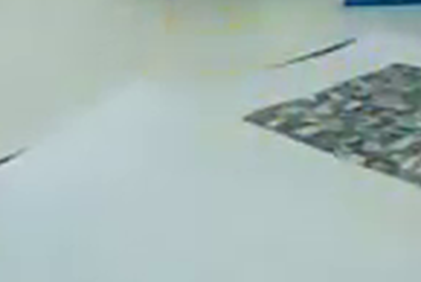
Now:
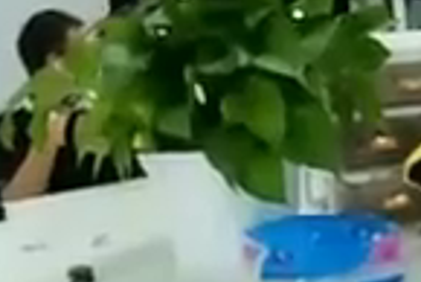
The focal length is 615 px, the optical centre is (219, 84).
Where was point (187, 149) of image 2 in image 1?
out of view
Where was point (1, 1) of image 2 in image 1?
out of view
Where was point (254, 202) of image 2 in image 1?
out of view
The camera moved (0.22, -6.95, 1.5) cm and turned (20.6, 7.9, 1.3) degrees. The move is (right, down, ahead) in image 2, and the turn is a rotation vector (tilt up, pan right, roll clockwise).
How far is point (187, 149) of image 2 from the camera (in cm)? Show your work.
Same point in image 1: out of view, so can't triangulate
Depth by eye ≈ 55.4 cm
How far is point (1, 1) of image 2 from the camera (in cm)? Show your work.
Same point in image 1: out of view, so can't triangulate
Depth by eye ≈ 318.4 cm
